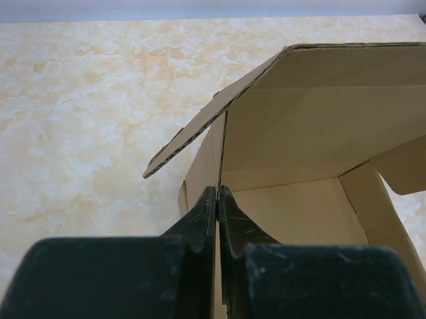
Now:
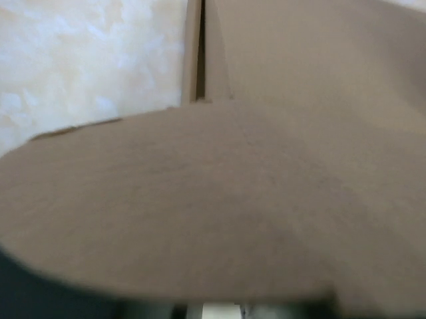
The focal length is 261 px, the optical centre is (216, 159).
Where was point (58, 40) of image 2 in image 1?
[119, 217]
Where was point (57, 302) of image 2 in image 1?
on the gripper
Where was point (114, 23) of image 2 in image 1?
[154, 196]
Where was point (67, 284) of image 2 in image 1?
on the gripper
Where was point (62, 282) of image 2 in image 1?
on the gripper
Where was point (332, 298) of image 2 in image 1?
on the gripper
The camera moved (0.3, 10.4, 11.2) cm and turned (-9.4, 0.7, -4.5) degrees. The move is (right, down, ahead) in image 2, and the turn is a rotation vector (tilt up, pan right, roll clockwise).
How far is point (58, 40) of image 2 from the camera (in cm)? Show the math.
Same point in image 1: (119, 217)
Lens distortion: small
Corrected for the turn = (119, 217) rotated by (9.4, -0.7, 4.5) degrees = (115, 166)
Disparity in y = 166 - 40 = 126 px
Pixels from centre = 166 - 159 = 7 px
Depth = (focal length × move down - pixels from centre × move ahead) / disparity = (261 × 10.4 - 7 × 11.2) / 126 = (2714.4 - 78.4) / 126 = 2636 / 126 = 20.9 cm
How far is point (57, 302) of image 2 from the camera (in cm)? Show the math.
Same point in image 1: it moves with the camera, so can't triangulate
Depth by eye ≈ 3.0 cm
